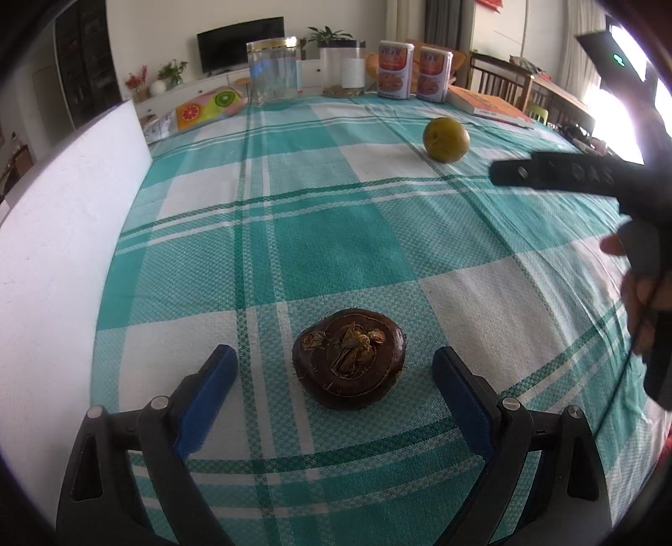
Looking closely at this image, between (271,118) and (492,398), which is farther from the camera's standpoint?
(271,118)

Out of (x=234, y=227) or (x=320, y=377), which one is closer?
(x=320, y=377)

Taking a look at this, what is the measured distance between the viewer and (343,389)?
89mm

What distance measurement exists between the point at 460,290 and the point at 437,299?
17 mm

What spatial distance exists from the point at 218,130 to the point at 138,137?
4.77 inches

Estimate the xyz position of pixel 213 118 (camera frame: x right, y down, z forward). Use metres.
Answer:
(-0.188, -0.253, 0.323)

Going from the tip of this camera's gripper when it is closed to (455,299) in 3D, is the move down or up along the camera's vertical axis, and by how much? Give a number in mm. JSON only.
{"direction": "up", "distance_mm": 23}

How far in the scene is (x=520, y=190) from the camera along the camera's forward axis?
0.210m

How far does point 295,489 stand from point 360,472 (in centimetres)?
2.8

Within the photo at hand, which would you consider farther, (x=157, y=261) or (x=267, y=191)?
(x=267, y=191)

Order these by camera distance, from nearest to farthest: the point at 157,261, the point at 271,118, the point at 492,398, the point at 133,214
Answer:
the point at 492,398 → the point at 157,261 → the point at 133,214 → the point at 271,118

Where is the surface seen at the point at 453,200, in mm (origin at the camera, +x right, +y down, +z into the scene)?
(97, -62, 187)

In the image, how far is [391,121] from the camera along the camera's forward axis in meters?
0.302

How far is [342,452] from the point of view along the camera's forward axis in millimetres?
89

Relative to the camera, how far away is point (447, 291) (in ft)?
0.445

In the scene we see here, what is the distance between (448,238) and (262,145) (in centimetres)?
21.7

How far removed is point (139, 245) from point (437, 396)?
22.4 centimetres

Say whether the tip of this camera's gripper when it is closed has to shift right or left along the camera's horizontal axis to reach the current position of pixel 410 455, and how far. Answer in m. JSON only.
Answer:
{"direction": "right", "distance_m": 0.033}

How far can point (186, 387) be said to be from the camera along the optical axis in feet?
0.247

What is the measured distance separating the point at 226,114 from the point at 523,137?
1.740 ft

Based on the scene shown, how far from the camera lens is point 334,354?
0.094 m

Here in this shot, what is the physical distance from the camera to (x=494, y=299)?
131mm

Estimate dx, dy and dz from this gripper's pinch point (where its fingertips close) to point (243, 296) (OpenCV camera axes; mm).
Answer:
(-48, -25, 4)

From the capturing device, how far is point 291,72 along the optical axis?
12.93 inches

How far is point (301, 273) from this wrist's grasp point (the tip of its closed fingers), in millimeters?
43

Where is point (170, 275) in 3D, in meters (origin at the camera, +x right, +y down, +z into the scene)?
(-0.105, -0.002, 0.144)

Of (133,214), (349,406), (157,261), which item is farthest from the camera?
(133,214)
